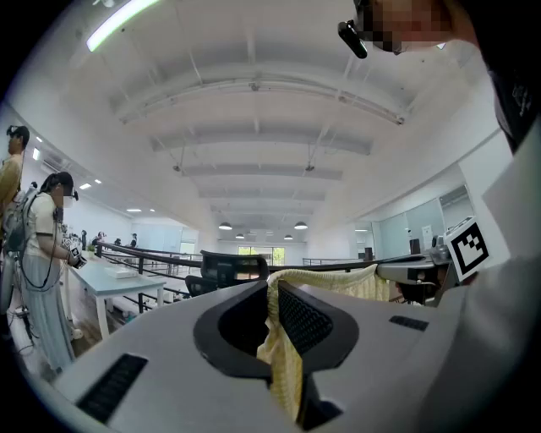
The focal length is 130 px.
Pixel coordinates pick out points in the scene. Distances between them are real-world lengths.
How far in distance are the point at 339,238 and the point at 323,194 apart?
6.923 ft

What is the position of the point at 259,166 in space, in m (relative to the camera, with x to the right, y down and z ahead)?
(-0.341, -1.656, 3.921)

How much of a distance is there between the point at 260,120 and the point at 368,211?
11.530 ft

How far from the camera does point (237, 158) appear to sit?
3.619 m

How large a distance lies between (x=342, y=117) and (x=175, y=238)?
7.608 meters

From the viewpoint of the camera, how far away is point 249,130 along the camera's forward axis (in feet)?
8.513

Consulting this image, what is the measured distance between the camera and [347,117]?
2.027 meters

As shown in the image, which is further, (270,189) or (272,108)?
(270,189)

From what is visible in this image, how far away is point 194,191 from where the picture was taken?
5011 millimetres

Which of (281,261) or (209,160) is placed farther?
(281,261)

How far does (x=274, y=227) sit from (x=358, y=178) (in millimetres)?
5014

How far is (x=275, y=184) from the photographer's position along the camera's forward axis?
16.328 feet

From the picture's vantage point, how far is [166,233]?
5.322 m

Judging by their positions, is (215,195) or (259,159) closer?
(259,159)

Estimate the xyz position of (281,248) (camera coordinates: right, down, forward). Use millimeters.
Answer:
(667, 1802, 7361)

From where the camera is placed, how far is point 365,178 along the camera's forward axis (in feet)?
10.034

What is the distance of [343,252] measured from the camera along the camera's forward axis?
4.515m
